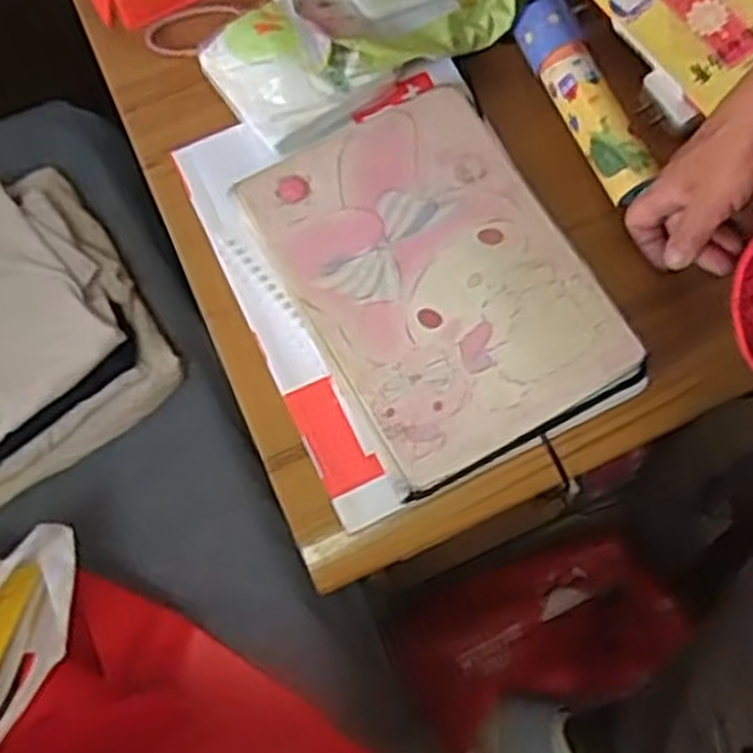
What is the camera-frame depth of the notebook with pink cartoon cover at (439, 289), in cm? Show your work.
Edges: (350, 124), (534, 437)
True size across the line of sight ≈ 23.6 cm
Size in pixels = √((534 - 350)² + (437 - 124)²) = 363 px
Focal length ≈ 930 px
Distance from the camera = focal length × true size / size in pixels = 930 × 23.6 / 363 = 60.5 cm
